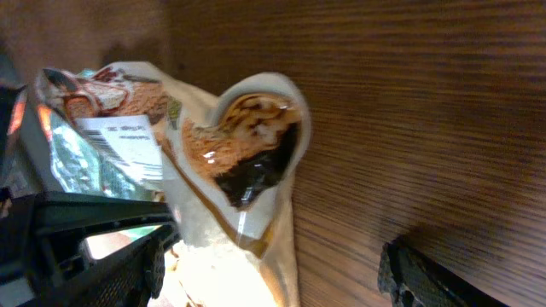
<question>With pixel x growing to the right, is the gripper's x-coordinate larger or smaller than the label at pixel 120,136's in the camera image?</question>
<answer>larger</answer>
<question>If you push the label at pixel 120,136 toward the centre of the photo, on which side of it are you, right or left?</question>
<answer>left</answer>
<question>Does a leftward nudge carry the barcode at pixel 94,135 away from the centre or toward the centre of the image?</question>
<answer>away from the centre</answer>
